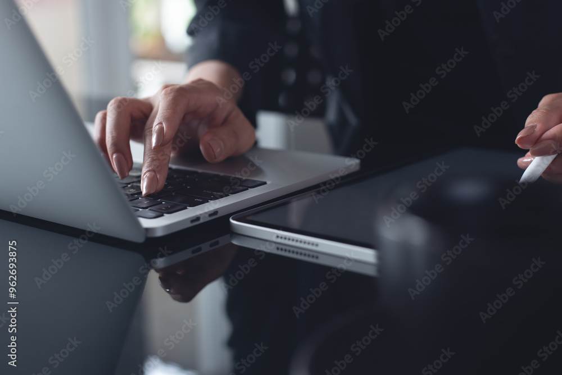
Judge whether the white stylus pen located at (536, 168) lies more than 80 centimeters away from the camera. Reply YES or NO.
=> NO
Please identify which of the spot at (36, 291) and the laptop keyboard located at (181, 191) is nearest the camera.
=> spot at (36, 291)
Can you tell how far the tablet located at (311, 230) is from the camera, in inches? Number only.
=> 18.1
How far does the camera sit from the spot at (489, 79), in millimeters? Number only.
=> 787
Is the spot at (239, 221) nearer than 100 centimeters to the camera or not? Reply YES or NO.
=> YES
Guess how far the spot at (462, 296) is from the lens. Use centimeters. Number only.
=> 40.0
